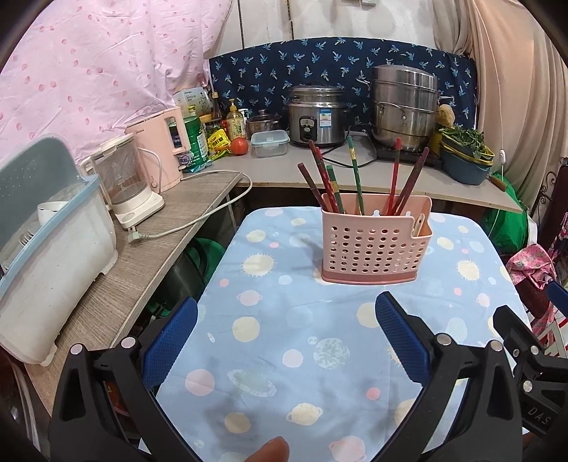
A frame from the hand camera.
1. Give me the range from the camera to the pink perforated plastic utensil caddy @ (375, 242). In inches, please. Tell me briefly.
12.3in.
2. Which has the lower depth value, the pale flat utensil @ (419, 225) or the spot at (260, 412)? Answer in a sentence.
The spot at (260, 412) is nearer the lens.
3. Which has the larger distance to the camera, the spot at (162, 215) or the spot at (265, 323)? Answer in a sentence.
The spot at (162, 215) is the more distant one.
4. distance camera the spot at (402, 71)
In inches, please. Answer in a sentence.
That's 20.2in.
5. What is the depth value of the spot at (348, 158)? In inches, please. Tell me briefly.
30.1in from the camera.
